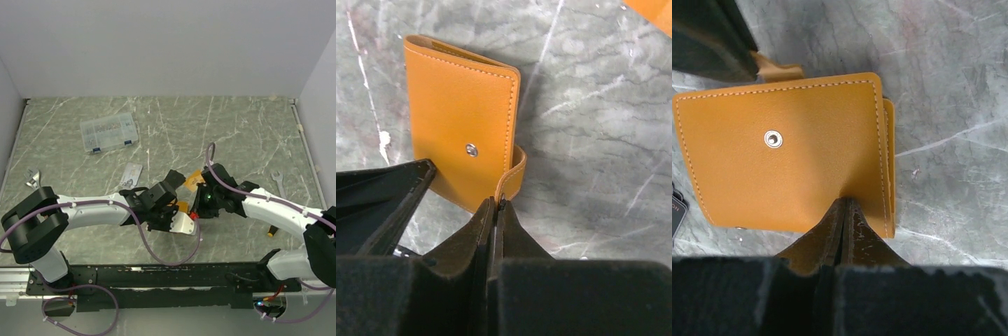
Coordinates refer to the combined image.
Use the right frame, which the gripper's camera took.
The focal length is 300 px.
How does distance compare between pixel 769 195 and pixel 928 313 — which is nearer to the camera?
pixel 928 313

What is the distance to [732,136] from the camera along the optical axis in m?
0.149

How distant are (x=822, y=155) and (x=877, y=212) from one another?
0.038m

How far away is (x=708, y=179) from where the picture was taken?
160 mm

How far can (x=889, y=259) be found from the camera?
76mm

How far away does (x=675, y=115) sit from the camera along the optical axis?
0.152m

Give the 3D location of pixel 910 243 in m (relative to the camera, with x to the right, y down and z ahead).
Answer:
(0.038, 0.041, 0.161)

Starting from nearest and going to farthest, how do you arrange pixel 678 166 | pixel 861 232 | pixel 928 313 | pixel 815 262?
pixel 928 313, pixel 815 262, pixel 861 232, pixel 678 166

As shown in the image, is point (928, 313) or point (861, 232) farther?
point (861, 232)

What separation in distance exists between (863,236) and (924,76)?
79 millimetres

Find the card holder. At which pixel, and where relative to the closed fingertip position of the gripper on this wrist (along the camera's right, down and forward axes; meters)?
(781, 154), offset (-0.032, -0.025, -0.003)

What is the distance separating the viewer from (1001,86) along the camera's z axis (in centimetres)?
12.4

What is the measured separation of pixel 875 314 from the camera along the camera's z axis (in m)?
0.030

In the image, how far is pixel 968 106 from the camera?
0.429ft

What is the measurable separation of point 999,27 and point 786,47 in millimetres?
94

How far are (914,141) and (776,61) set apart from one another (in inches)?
3.06

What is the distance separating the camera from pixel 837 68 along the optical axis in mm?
143

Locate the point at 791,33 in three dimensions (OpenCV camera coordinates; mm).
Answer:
(-22, -63, 144)
